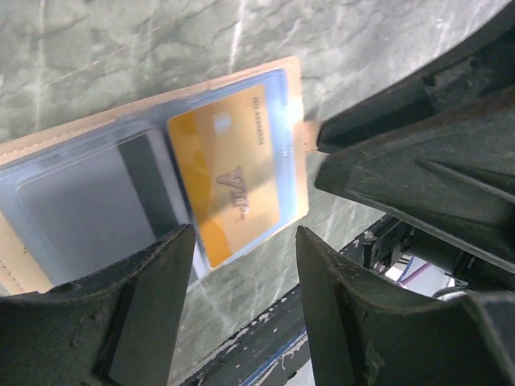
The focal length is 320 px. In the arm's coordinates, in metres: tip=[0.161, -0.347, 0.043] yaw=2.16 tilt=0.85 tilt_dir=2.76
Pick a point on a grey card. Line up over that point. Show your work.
Grey card: at (81, 212)
Going straight down, the gripper lands at: (223, 214)
Error right in the picture: about -0.064 m
Error up in the picture: about 0.023 m
Picture right, in the arm's axes = (cos(yaw), sin(yaw)) = (cos(2.16), sin(2.16)) = (-0.556, 0.831)
Picture up, in the arm's axes = (-sin(yaw), cos(yaw)) = (-0.831, -0.556)
Move = error right * picture right + error up * picture up = -0.064 * (-0.556, 0.831) + 0.023 * (-0.831, -0.556) = (0.016, -0.066) m
New position = tip + move = (0.161, -0.347) + (0.016, -0.066) = (0.177, -0.413) m
Distance to move = sqrt(0.016^2 + (-0.066)^2) = 0.068 m
Lined up before moving (within 0.02 m)? 0.068 >= 0.02, so no
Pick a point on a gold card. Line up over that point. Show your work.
Gold card: at (237, 172)
Going straight down, the gripper lands at: (223, 214)
Error right in the picture: about 0.011 m
Error up in the picture: about 0.022 m
Picture right, in the arm's axes = (cos(yaw), sin(yaw)) = (cos(2.16), sin(2.16)) = (-0.556, 0.831)
Picture up, in the arm's axes = (-sin(yaw), cos(yaw)) = (-0.831, -0.556)
Move = error right * picture right + error up * picture up = 0.011 * (-0.556, 0.831) + 0.022 * (-0.831, -0.556) = (-0.024, -0.003) m
New position = tip + move = (0.161, -0.347) + (-0.024, -0.003) = (0.137, -0.350) m
Distance to move = sqrt((-0.024)^2 + (-0.003)^2) = 0.024 m
Lined up before moving (within 0.02 m)? 0.024 >= 0.02, so no
